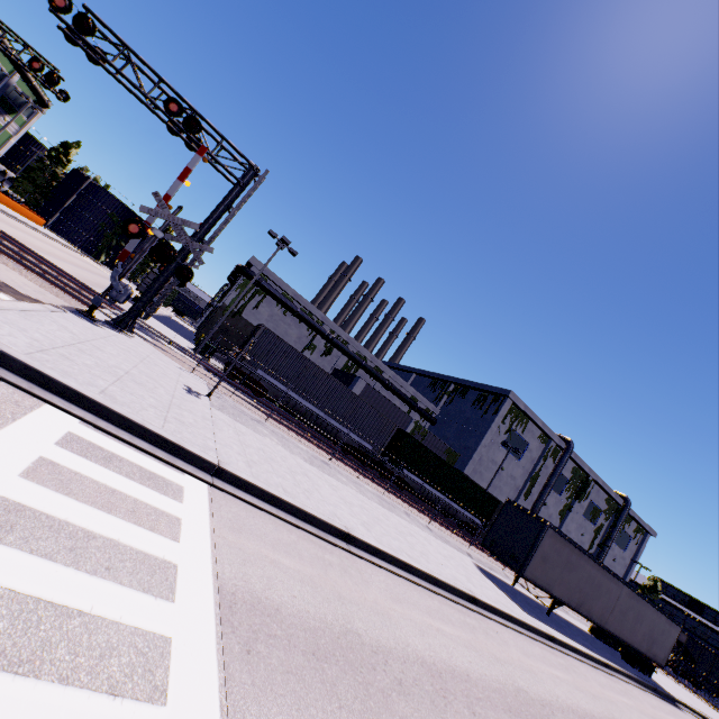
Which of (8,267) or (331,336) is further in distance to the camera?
(331,336)

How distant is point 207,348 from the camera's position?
87.1 ft

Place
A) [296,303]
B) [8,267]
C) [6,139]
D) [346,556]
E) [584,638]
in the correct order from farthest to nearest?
[6,139] > [296,303] > [584,638] > [8,267] > [346,556]

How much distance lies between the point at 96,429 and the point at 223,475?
237 centimetres

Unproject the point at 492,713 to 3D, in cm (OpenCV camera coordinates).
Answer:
(209, 557, 565)

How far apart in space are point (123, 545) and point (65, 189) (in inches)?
3536

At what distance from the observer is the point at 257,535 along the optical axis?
612 cm

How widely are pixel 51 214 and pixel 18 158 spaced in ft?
37.1

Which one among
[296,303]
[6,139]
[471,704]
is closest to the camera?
[471,704]

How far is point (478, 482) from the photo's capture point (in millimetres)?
41688

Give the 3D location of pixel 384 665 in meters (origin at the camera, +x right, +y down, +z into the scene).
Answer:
(0.35, 4.21, 4.95)

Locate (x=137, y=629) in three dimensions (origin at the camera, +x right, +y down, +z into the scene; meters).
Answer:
(-1.88, 2.29, 3.05)

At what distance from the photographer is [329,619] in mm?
5129

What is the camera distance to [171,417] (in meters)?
8.12

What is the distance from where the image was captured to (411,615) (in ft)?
23.9

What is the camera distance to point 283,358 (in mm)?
23094

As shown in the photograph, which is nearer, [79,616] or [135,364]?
[79,616]

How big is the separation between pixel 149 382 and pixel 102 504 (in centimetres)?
621

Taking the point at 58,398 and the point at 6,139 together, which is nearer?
the point at 58,398

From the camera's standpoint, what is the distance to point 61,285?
14.6 m

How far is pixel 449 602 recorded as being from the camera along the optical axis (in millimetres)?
9867

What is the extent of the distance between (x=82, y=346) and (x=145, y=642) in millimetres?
8080

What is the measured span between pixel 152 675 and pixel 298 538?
4.51 m
